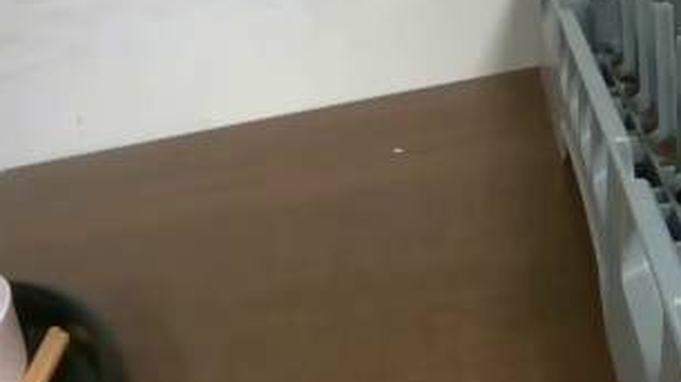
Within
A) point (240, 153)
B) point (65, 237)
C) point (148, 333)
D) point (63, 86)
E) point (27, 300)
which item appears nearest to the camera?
point (148, 333)

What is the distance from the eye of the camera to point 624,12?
1.658ft

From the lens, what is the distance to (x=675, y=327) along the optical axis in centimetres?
19.4

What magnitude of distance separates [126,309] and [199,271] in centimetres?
4.8

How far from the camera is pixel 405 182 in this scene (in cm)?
49.0

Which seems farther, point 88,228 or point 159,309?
point 88,228

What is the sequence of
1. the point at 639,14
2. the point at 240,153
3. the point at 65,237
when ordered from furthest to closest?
the point at 240,153 → the point at 65,237 → the point at 639,14

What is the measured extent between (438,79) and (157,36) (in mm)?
239

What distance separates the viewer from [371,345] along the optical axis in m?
0.364

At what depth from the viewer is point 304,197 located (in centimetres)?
50.8

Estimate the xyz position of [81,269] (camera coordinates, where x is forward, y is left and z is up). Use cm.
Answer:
(50.8, 17.4, -5.3)

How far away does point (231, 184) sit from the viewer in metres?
0.558

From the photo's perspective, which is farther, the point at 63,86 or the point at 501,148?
the point at 63,86

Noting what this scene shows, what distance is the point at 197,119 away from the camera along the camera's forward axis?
65.6 centimetres

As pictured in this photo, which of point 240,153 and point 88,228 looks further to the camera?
point 240,153

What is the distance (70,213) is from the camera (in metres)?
0.585

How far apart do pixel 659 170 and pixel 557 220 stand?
2.50 inches

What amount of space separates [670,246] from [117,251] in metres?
0.396

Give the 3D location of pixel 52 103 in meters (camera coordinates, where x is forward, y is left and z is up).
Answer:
(0.663, 0.253, 0.078)

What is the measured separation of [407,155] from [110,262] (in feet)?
0.711

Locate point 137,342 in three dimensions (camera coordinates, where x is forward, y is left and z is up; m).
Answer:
(0.418, 0.112, -0.085)

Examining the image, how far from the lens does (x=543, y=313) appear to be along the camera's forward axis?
0.349 meters

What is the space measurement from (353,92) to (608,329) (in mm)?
359
